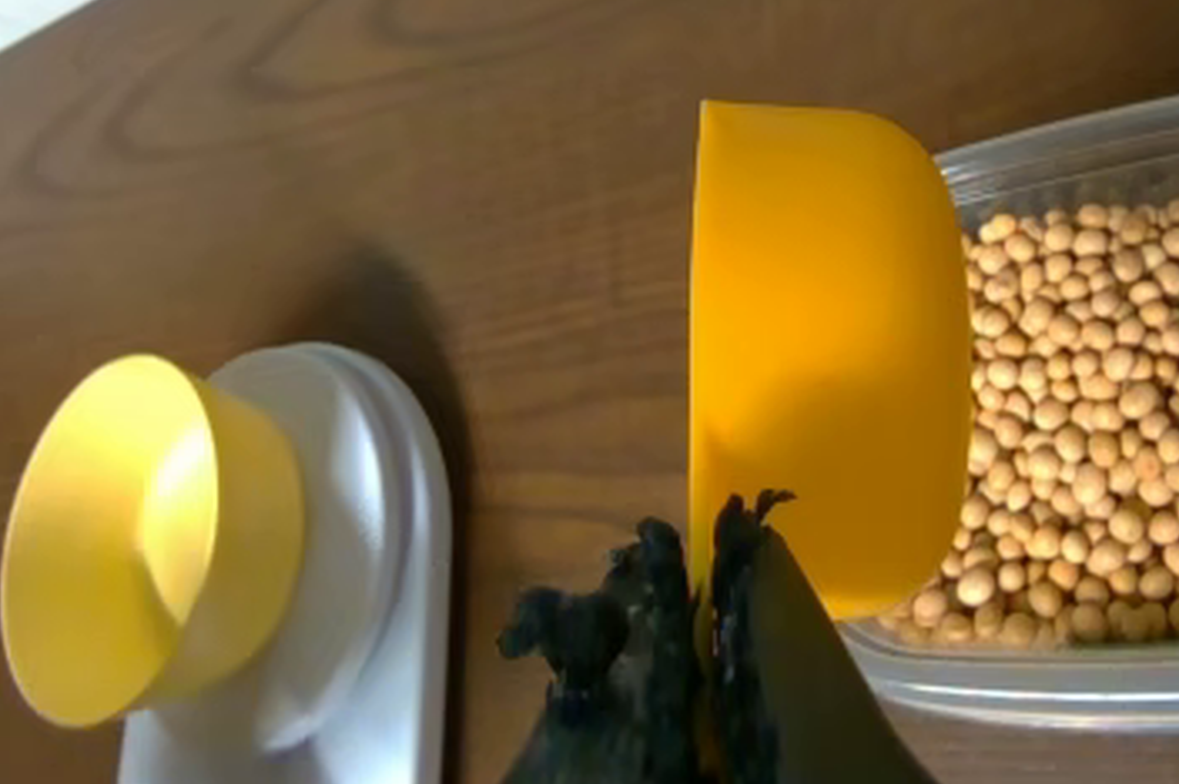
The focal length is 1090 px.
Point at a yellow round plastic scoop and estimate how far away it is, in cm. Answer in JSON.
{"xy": [155, 510], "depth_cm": 40.8}
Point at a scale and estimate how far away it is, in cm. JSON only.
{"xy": [289, 755], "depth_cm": 36.6}
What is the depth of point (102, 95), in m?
0.608
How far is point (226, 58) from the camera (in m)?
0.552
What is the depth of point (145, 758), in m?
0.403
